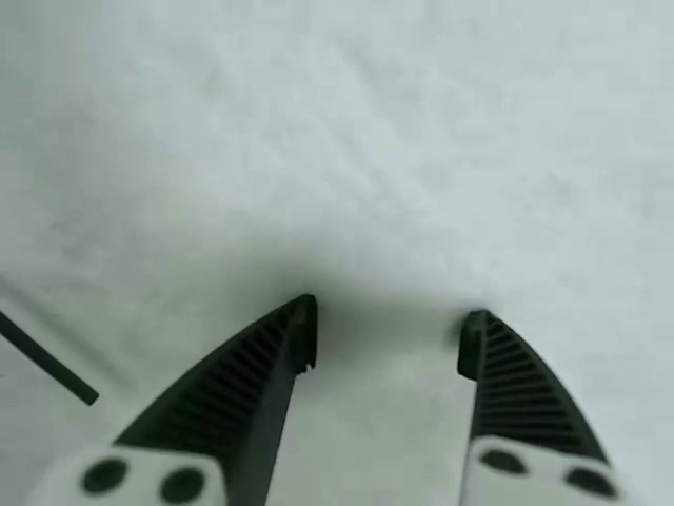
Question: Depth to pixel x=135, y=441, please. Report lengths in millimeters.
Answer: About 79mm from the camera.

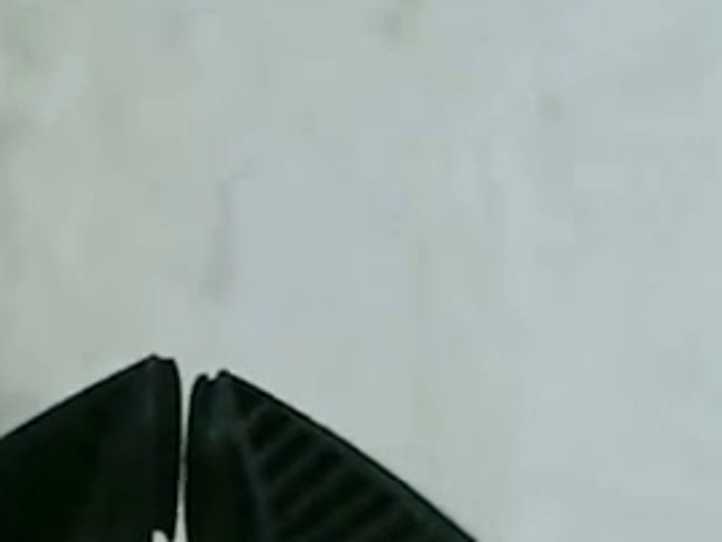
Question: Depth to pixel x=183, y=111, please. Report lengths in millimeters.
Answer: About 197mm from the camera.

